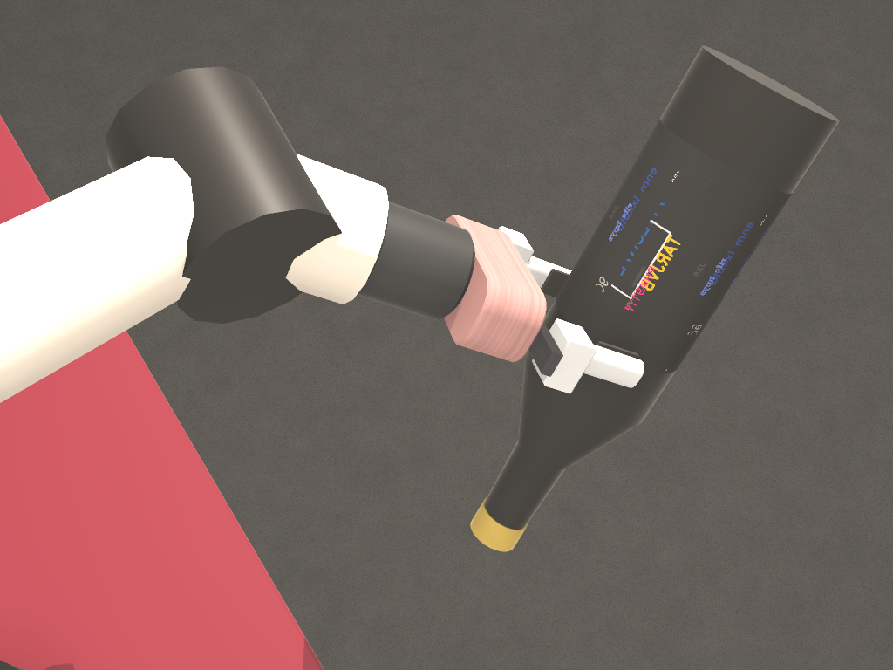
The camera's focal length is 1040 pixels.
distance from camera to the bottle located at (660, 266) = 51.5 centimetres
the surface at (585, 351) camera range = 49.4 centimetres
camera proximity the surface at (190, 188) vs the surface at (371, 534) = the surface at (190, 188)
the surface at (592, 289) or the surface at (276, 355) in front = the surface at (592, 289)
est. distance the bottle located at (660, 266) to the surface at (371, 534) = 121.1 centimetres
